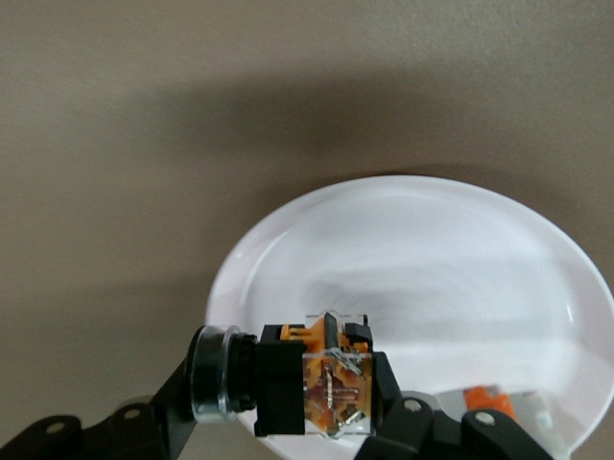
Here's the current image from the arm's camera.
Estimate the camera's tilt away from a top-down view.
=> Approximately 24°.
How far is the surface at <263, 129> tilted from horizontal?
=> Approximately 0°.
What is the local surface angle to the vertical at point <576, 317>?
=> Approximately 60°.
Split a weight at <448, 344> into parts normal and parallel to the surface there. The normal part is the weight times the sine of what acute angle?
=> Approximately 90°.
